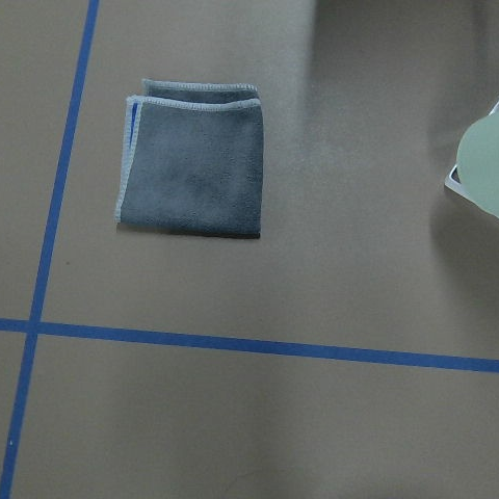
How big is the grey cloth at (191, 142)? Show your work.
True span ~ 13.5 cm
Edges: (187, 231), (195, 84)
Span in the image = sqrt((195 - 187)**2 + (231 - 84)**2) = 147 px
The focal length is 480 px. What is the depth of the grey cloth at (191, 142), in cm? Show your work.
Distance from the camera = focal length * true span / span in the image = 480 * 13.5 / 147 = 44.1 cm
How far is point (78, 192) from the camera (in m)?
0.429
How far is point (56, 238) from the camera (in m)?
0.421
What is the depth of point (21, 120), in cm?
44.7
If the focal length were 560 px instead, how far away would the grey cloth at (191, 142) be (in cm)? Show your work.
Distance from the camera = focal length * true span / span in the image = 560 * 13.5 / 147 = 51.4 cm
